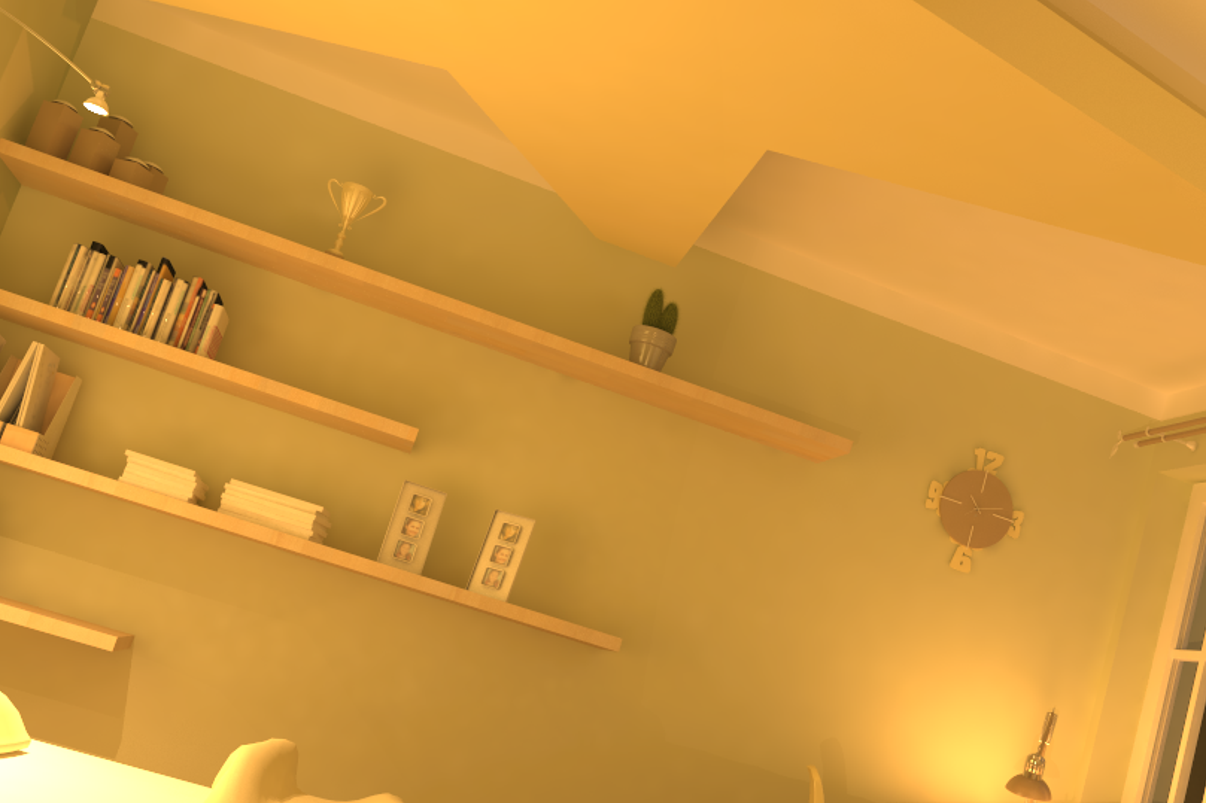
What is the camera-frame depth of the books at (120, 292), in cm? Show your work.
Opposite edges: (134, 265), (108, 324)
Real size across the view ≈ 18.5 cm
Size in pixels = √((134 − 108)² + (324 − 265)²) = 64 px
Focal length ≈ 1320 px
Distance from the camera = focal length × real size ÷ size in pixels = 1320 × 18.5 ÷ 64 = 381.6 cm
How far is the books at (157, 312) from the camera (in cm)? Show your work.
Opposite edges: (167, 279), (146, 337)
Real size across the view ≈ 17.8 cm
Size in pixels = √((167 − 146)² + (337 − 279)²) = 62 px
Distance from the camera = focal length × real size ÷ size in pixels = 1320 × 17.8 ÷ 62 = 379.0 cm
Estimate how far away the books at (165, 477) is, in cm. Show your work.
Opposite edges: (126, 465), (204, 489)
Real size across the view ≈ 23.8 cm
Size in pixels = √((204 − 126)² + (489 − 465)²) = 82 px
Distance from the camera = focal length × real size ÷ size in pixels = 1320 × 23.8 ÷ 82 = 383.1 cm
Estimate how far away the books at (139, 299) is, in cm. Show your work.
Opposite edges: (151, 265), (124, 329)
Real size across the view ≈ 20.0 cm
Size in pixels = √((151 − 124)² + (329 − 265)²) = 69 px
Distance from the camera = focal length × real size ÷ size in pixels = 1320 × 20.0 ÷ 69 = 382.6 cm
